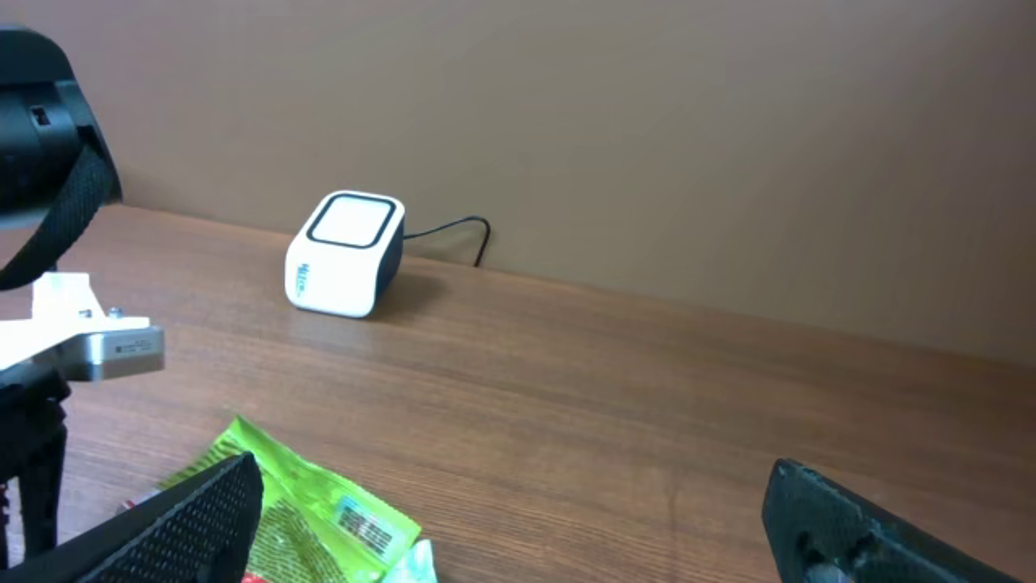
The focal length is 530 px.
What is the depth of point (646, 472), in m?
0.362
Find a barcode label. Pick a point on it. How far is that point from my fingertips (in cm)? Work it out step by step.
Where the fingertips would meet: at (512, 482), depth ≈ 9.5 cm
Barcode label: at (358, 520), depth ≈ 26.5 cm
Ahead = object depth - fingertip depth = 26.5 - 9.5 = 17.0 cm
Right of the fingertips ≈ -7.8 cm
Down from the fingertips ≈ 8.2 cm
Straight-line distance = √(ahead² + right² + down²) = √(17.0² + (-7.8)² + 8.2²) = 20.4 cm
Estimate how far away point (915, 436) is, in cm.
44.0
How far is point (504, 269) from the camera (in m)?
0.644
